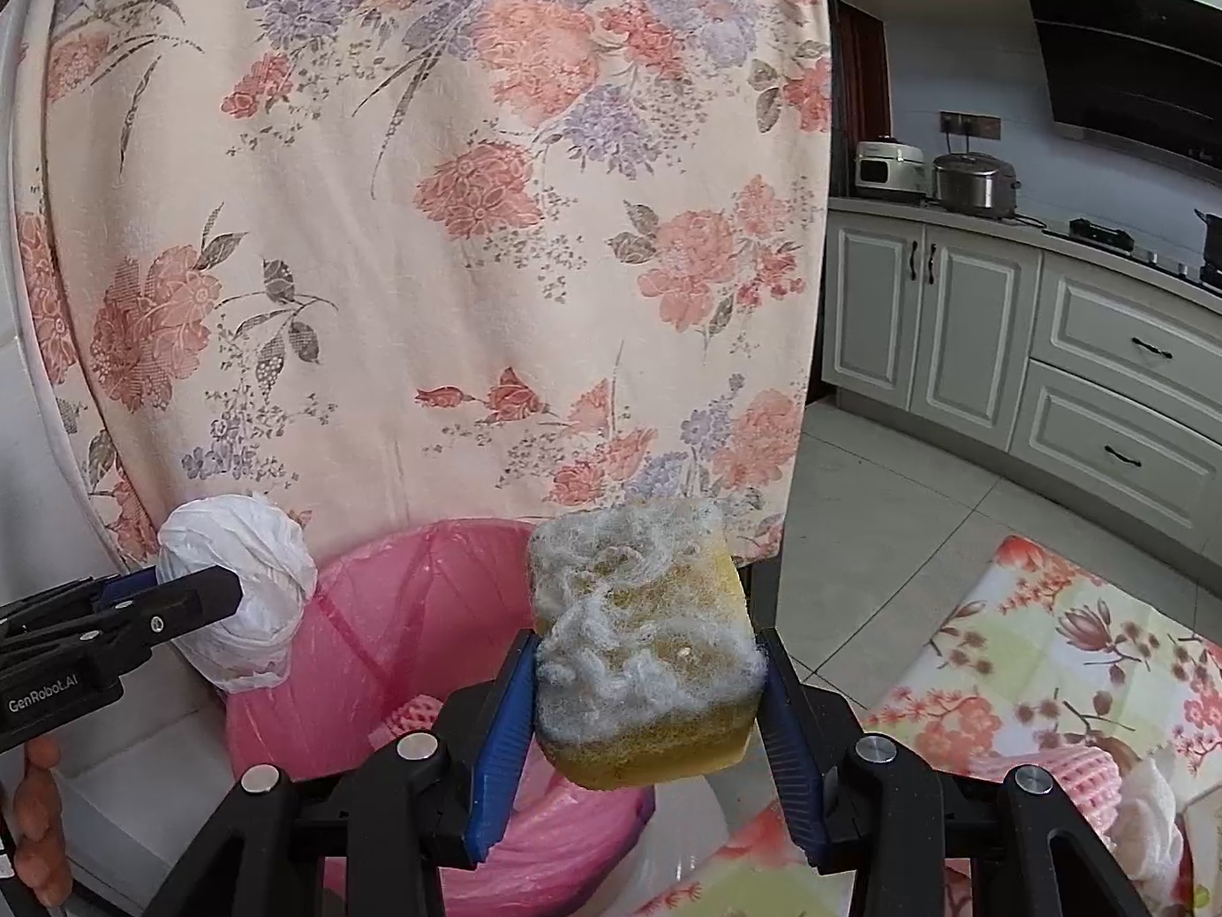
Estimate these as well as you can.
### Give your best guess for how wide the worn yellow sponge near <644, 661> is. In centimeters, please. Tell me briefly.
I'd say 4.5 cm.

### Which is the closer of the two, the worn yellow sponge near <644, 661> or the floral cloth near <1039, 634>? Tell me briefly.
I'd say the worn yellow sponge.

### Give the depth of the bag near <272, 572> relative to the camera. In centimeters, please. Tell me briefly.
Looks like 16.7 cm.

